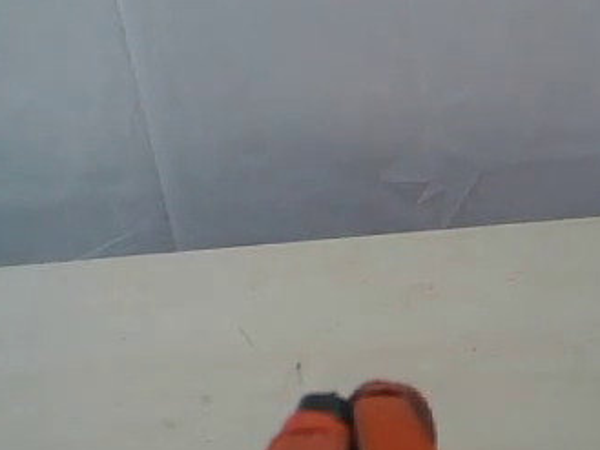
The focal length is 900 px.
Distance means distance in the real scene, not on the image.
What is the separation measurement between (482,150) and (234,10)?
0.247 metres

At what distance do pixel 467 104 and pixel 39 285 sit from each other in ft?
1.248

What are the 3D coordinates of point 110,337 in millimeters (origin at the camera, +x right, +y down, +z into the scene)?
(-126, 76, 612)

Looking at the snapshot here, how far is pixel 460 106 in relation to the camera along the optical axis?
77.1 cm

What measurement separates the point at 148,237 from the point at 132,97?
0.141m

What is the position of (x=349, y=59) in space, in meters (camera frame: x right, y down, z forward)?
(0.042, -0.140, 0.756)

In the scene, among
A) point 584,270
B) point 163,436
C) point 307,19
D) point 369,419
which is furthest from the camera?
point 307,19

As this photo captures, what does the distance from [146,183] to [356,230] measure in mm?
197

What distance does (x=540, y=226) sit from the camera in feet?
2.241

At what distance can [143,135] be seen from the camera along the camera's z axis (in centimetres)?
80.7

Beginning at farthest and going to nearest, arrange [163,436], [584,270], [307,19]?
[307,19] → [584,270] → [163,436]

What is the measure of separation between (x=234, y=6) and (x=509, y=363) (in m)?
0.382

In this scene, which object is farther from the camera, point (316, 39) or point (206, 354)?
point (316, 39)

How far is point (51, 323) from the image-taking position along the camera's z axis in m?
0.640

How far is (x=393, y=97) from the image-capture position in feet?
2.528

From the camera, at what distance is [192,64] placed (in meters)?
0.769

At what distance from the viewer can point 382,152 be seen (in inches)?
31.43

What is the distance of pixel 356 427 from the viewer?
0.104 meters

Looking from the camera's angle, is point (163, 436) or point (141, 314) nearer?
point (163, 436)

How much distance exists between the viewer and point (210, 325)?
0.609 meters

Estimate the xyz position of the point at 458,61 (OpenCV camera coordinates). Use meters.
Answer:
(0.134, -0.139, 0.750)

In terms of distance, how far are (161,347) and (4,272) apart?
20.0 centimetres

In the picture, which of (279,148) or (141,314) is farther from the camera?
(279,148)
